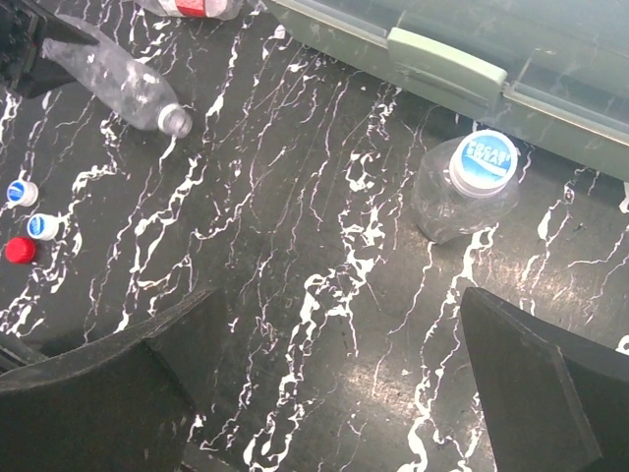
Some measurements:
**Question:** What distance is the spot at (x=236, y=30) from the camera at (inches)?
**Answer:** 19.7

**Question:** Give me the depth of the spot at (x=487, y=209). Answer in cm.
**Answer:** 23.1

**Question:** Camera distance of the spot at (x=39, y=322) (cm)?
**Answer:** 52.9

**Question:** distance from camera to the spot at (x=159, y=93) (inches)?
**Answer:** 18.3

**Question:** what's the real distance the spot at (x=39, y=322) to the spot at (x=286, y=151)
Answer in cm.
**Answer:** 36.0

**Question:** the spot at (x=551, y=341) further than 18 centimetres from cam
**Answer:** no

